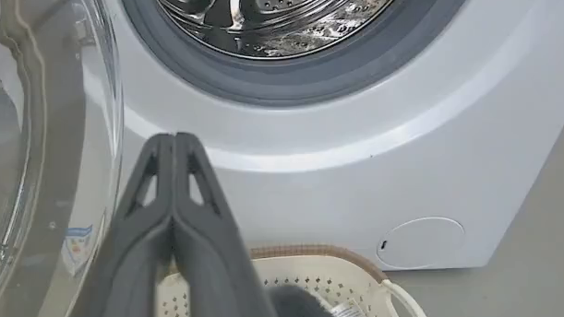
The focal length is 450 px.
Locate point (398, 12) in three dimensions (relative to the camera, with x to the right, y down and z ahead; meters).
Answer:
(0.117, -0.150, 0.485)

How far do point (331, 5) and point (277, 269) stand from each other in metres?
0.440

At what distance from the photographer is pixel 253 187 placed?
0.553 metres

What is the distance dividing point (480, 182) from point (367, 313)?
20.8 cm

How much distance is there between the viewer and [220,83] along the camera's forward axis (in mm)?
477

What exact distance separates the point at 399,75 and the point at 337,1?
0.991ft

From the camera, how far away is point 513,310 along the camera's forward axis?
712mm

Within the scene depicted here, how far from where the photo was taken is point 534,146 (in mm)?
570

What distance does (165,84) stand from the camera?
0.463 m

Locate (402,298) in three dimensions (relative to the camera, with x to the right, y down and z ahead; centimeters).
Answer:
(11.9, 14.3, 51.2)

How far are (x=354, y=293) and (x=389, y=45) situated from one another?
0.928ft

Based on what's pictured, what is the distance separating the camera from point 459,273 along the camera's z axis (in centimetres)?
74.9

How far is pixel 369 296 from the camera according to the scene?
21.66 inches

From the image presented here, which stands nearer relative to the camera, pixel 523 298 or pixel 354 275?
pixel 354 275

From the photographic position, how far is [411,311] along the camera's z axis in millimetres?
497

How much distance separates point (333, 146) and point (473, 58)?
6.62 inches

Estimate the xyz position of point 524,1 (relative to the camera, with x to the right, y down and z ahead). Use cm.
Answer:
(22.6, -15.0, 46.5)

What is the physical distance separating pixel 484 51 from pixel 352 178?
19.2 cm

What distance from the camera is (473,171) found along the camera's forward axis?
586 millimetres
